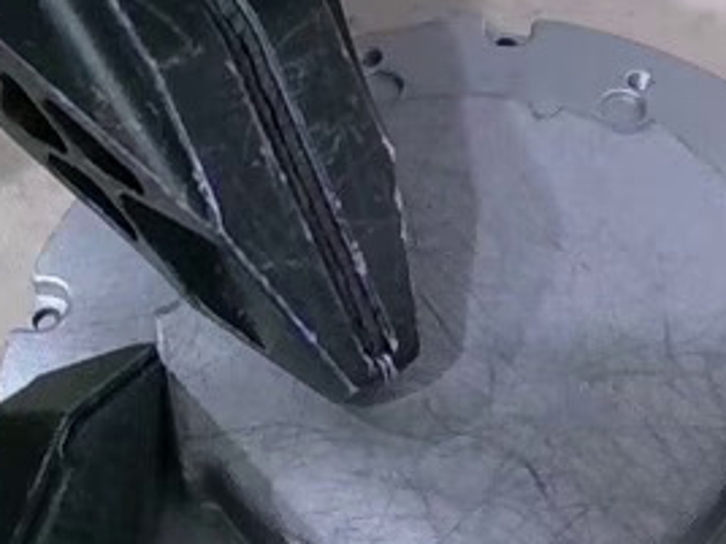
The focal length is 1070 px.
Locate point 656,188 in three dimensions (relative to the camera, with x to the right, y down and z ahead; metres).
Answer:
(0.030, -0.009, 0.108)

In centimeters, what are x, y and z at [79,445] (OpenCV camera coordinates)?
(-2.1, 1.3, 7.7)

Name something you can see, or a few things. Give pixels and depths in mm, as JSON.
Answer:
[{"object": "silver lid", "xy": [559, 323], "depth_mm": 99}]

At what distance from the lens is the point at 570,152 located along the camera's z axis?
0.363 ft

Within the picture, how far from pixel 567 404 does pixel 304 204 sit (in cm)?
2.9

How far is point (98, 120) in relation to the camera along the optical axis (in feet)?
0.278

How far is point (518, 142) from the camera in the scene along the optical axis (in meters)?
0.112

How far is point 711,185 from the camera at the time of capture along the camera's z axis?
108mm

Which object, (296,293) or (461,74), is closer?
(296,293)

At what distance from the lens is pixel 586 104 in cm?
11.8

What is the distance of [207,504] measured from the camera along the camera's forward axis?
0.096m

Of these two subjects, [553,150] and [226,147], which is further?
[553,150]

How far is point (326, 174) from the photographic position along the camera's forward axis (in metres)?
0.091

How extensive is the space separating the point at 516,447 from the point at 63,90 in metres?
0.048

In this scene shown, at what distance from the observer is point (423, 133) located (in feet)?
0.372

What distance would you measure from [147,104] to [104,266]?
1.21 inches

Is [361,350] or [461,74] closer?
[361,350]

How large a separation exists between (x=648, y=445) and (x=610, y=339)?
1.1cm
